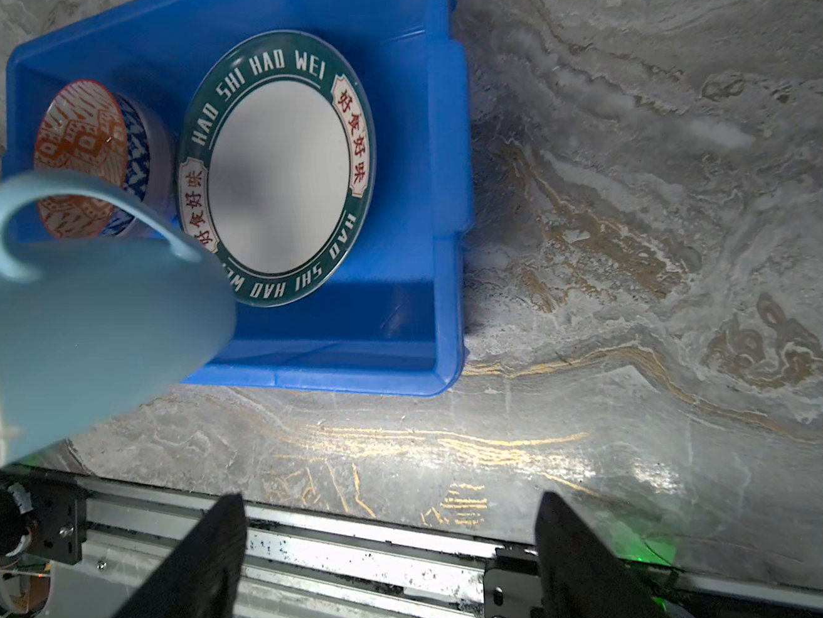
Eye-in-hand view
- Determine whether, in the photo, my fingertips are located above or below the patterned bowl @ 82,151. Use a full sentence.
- In the photo, the fingertips are below the patterned bowl @ 82,151.
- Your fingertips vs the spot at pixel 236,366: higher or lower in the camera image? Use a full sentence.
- In the camera image, the fingertips appear lower than the spot at pixel 236,366.
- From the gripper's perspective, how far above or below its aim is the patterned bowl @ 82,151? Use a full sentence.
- The TCP, moving up or down in the tool frame to center on the patterned bowl @ 82,151, needs to go 1.7 cm up.
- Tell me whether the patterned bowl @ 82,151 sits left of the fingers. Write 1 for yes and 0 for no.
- 1
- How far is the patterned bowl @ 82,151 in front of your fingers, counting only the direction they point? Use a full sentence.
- Depth-wise, along the approach, the patterned bowl @ 82,151 lies in front of the fingers by 29.8 cm.
